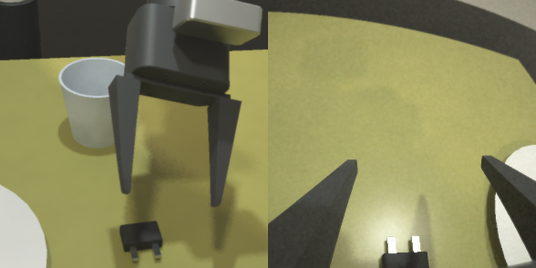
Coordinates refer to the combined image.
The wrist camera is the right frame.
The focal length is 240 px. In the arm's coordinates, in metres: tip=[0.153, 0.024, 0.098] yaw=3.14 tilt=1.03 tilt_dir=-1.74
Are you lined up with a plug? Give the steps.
Plug: at (405, 261)
Spot straight below the gripper: (386, 220)
Offset right in the picture: about 0.013 m
Offset up in the picture: about -0.040 m
Picture right, in the arm's axes = (cos(yaw), sin(yaw)) = (cos(3.14), sin(3.14)) = (-1.000, 0.002)
Picture up, in the arm's axes = (-sin(yaw), cos(yaw)) = (-0.002, -1.000)
Move = offset right * picture right + offset up * picture up = 0.013 * (-1.000, 0.002) + (-0.040) * (-0.002, -1.000) = (-0.013, 0.040) m
Goal = tip + move = (0.153, 0.024) + (-0.013, 0.040) = (0.140, 0.064) m
Distance to move = sqrt((-0.013)^2 + 0.040^2) = 0.042 m
Lined up (within 0.02 m)? 0.042 >= 0.02, so no
